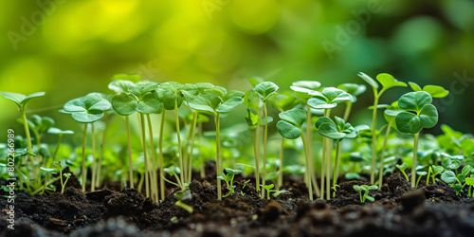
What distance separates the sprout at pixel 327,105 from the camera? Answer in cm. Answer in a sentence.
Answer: The estimated depth of the sprout at pixel 327,105 from the camera is 28.1 cm.
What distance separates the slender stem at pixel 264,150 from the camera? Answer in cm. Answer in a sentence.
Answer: The estimated depth of the slender stem at pixel 264,150 from the camera is 32.7 cm.
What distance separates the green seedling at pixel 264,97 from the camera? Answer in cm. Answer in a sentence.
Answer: The estimated depth of the green seedling at pixel 264,97 from the camera is 30.1 cm.
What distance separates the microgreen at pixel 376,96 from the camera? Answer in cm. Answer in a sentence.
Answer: The estimated depth of the microgreen at pixel 376,96 from the camera is 33.3 cm.
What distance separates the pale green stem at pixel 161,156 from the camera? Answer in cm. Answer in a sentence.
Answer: The estimated depth of the pale green stem at pixel 161,156 from the camera is 32.8 cm.
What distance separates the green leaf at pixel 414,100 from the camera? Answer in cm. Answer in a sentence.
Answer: The estimated depth of the green leaf at pixel 414,100 from the camera is 29.9 cm.
